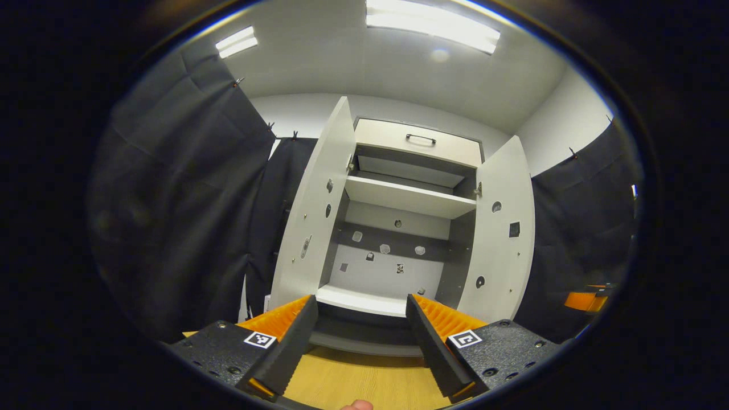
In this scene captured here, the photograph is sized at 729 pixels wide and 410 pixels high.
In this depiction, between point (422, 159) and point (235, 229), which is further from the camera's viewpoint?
point (235, 229)

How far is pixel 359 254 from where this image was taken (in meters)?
0.817

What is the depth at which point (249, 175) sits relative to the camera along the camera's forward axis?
0.984 m

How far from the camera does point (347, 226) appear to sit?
0.836 metres

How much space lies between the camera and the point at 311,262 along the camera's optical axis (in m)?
0.428

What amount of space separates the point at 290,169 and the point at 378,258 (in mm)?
928

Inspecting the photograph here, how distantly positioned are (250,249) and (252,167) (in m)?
0.609

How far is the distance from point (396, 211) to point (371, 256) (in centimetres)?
26.4

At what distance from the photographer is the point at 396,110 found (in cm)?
180.2

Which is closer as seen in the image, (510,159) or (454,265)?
(510,159)

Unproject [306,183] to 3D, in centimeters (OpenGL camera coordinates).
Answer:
(-10.5, 5.3, -32.6)

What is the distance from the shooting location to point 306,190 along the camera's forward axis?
1.079 ft

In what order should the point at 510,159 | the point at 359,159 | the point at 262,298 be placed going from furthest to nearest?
the point at 262,298
the point at 359,159
the point at 510,159

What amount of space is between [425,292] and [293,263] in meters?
0.717

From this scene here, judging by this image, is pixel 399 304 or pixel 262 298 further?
pixel 262 298

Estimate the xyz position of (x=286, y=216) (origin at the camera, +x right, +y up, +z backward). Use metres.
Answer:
(-0.509, -0.062, -1.145)

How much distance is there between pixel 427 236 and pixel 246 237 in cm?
106.6

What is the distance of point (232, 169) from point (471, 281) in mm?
1234

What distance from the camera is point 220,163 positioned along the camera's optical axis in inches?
27.35

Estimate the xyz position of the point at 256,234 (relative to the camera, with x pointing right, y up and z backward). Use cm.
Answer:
(-69.3, -19.7, -104.2)

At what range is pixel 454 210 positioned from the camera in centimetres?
68.6

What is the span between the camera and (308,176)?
0.330 metres

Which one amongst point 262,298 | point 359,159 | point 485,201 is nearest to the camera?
point 485,201
